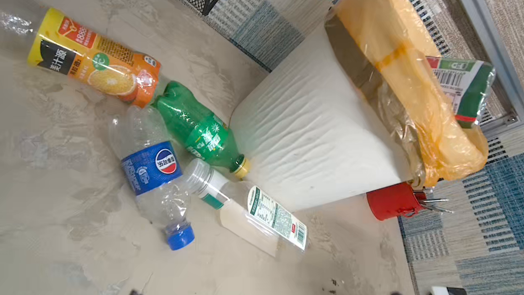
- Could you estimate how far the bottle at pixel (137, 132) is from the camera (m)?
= 0.304
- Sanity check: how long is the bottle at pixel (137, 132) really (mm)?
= 154
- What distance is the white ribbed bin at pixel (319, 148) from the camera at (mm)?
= 359
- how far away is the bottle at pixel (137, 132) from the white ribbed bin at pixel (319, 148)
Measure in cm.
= 21.4
